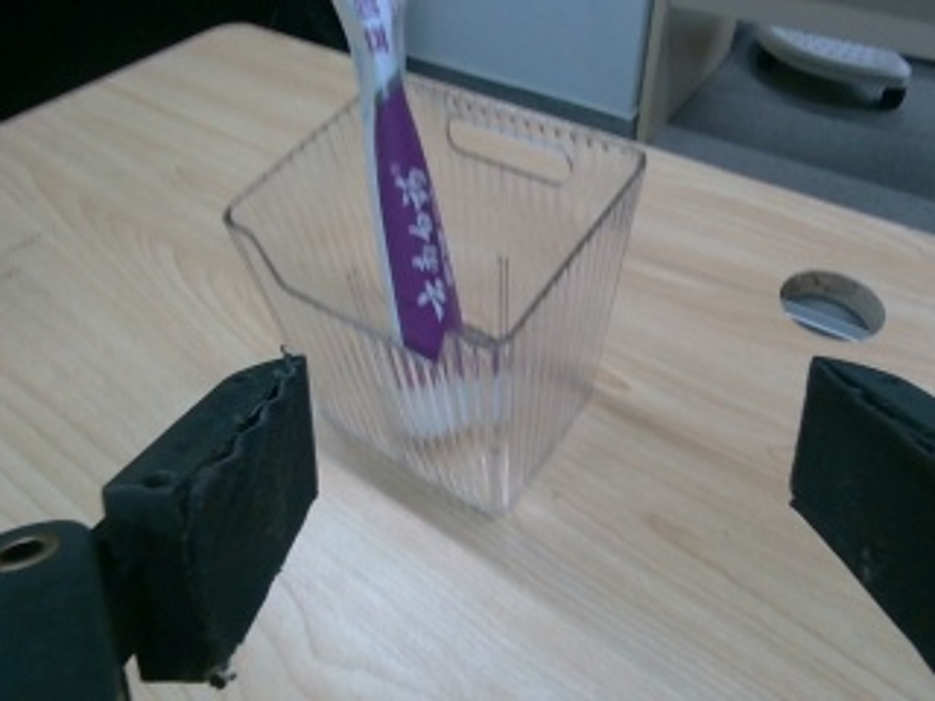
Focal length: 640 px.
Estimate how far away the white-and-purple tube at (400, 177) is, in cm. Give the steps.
Real size ~ 1.9 cm
Opposite edges: (373, 183), (427, 173)
Size in pixels = sqrt((427 - 373)**2 + (183 - 173)**2) = 55 px
Distance = focal length * real size / size in pixels = 640 * 1.9 / 55 = 22.1 cm
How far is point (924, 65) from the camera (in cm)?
173.9
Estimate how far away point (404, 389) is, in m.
0.206
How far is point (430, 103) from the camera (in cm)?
23.5
